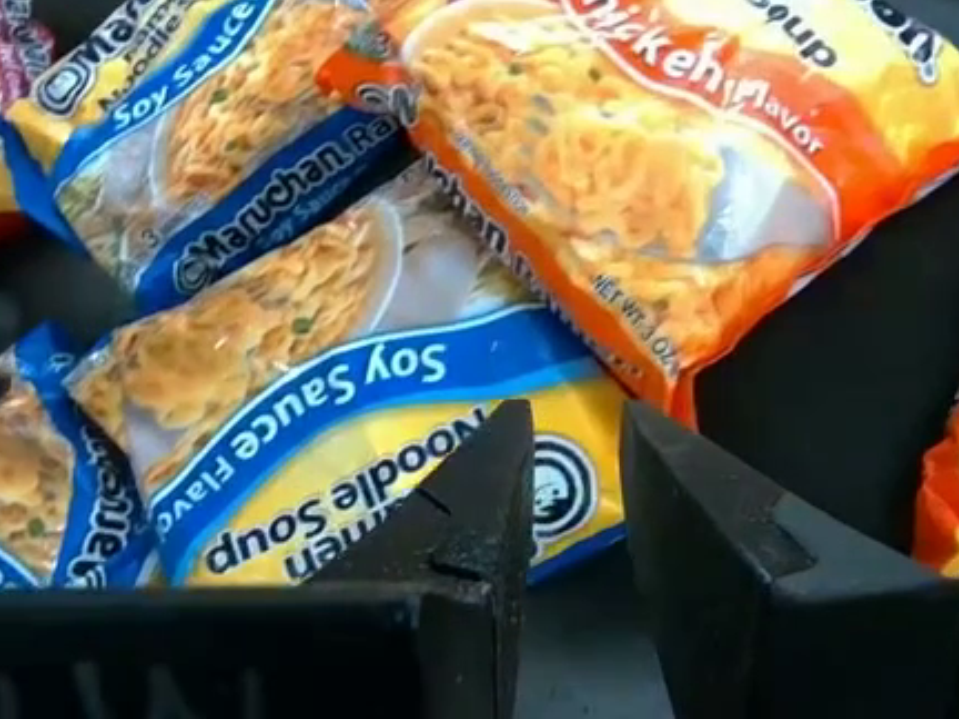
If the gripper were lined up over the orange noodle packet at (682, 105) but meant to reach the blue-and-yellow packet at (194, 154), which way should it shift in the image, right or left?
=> Left.
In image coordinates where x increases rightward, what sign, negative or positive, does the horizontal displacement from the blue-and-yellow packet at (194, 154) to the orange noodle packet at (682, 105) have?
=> Positive.
